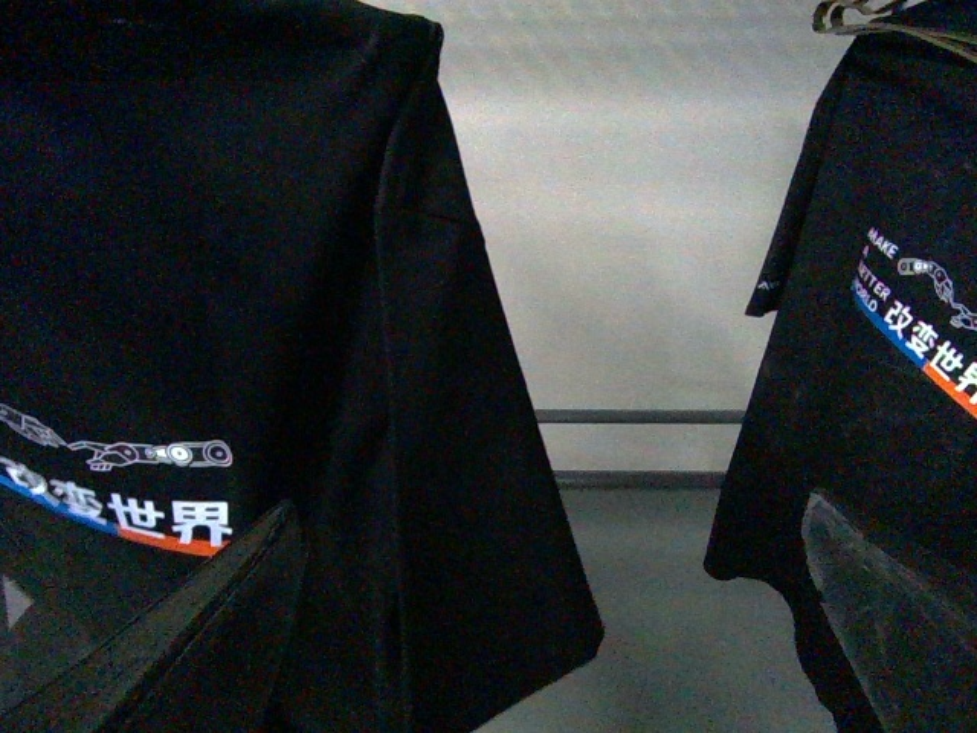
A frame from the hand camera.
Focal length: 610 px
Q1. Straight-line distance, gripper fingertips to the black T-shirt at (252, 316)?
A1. 7.2 in

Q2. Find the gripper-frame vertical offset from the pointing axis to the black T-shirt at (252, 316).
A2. down by 1.3 in

